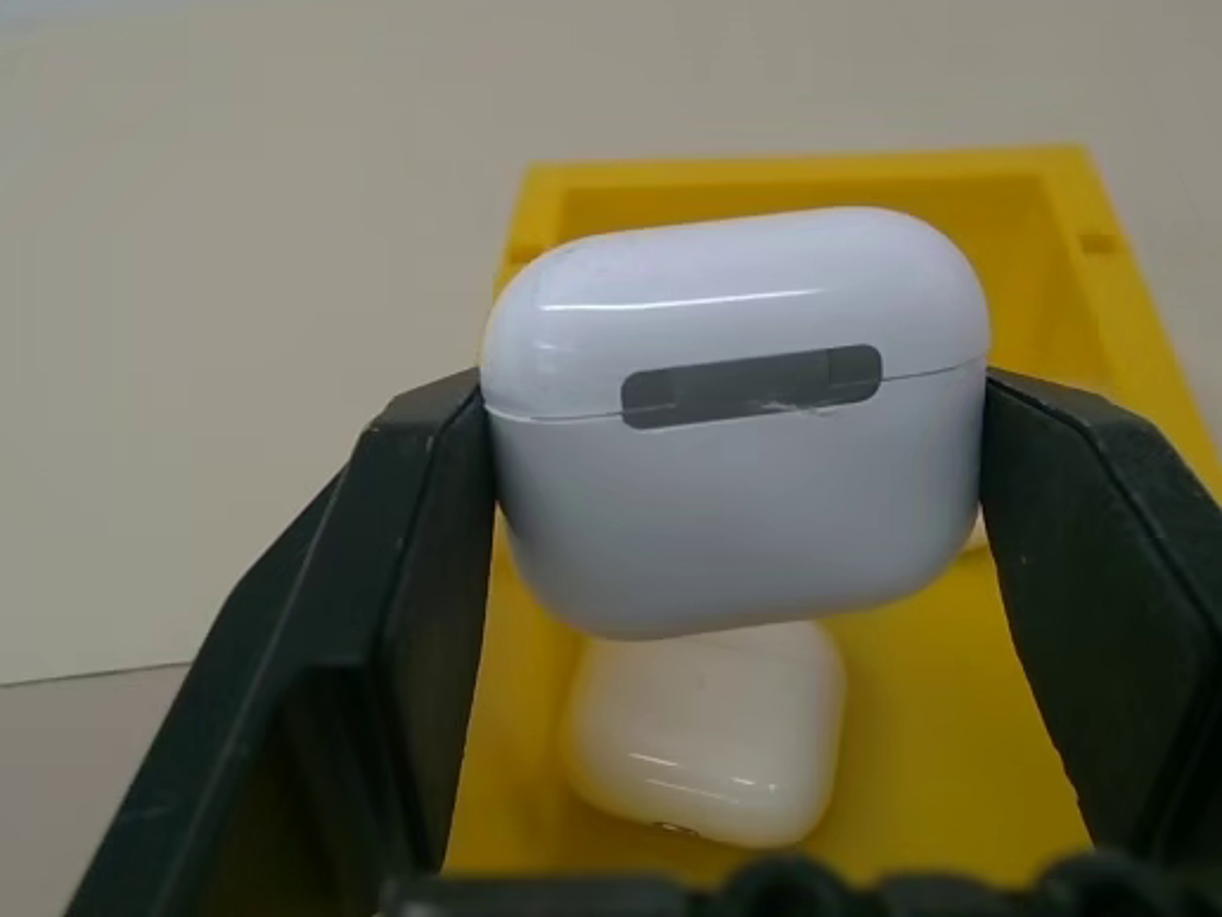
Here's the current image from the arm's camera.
Ignore everything else; how wide is the white case?
4.7 cm.

Next, the distance between the white case and the yellow bin.
10.9 cm.

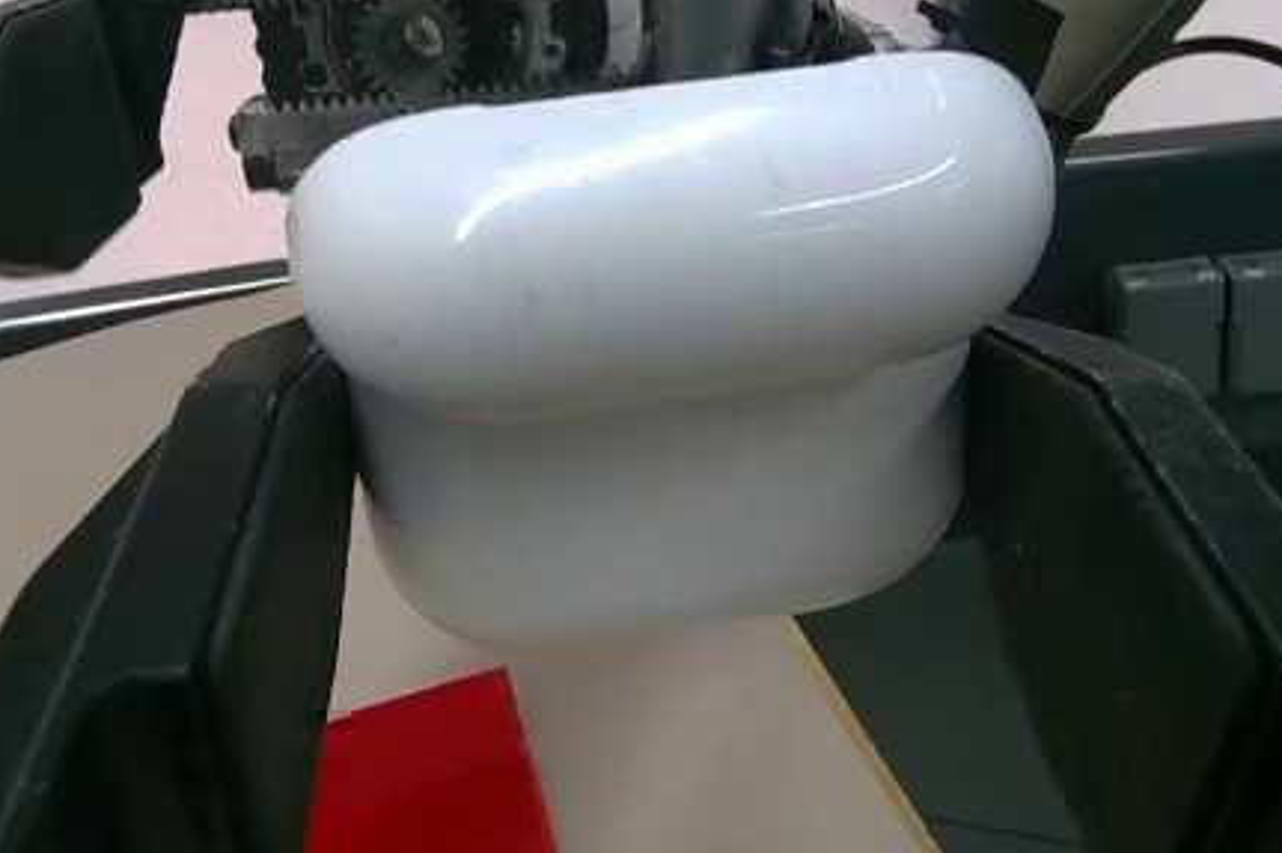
Ignore everything else; how wide is the case?
4.7 cm.

